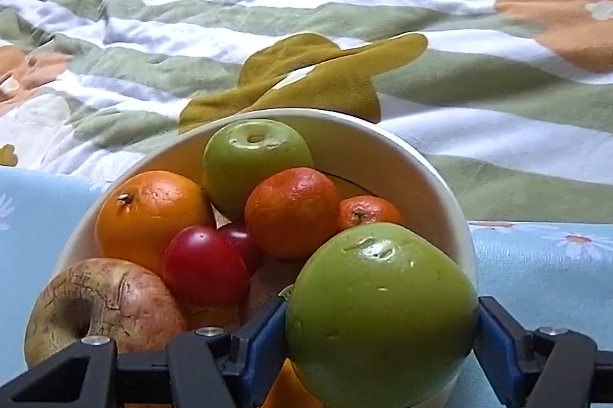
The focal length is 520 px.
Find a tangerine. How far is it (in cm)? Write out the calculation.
Pixel: (293, 212)
Opposite edges: (256, 244), (330, 179)
Span in the image = √((330 − 256)² + (244 − 179)²) = 98 px
Real span ≈ 3.9 cm
Depth = focal length × real span / span in the image = 520 × 3.9 / 98 = 20.7 cm
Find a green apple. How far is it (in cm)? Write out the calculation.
Pixel: (255, 159)
Opposite edges: (206, 192), (293, 129)
Span in the image = √((293 − 206)² + (192 − 129)²) = 107 px
Real span ≈ 5.0 cm
Depth = focal length × real span / span in the image = 520 × 5.0 / 107 = 24.3 cm
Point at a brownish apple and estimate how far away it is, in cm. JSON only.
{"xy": [90, 306], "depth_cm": 16.6}
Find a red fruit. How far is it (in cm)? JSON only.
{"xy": [202, 264], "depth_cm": 19.3}
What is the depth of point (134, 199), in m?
0.22
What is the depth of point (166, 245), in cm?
21.3
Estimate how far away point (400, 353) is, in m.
0.11
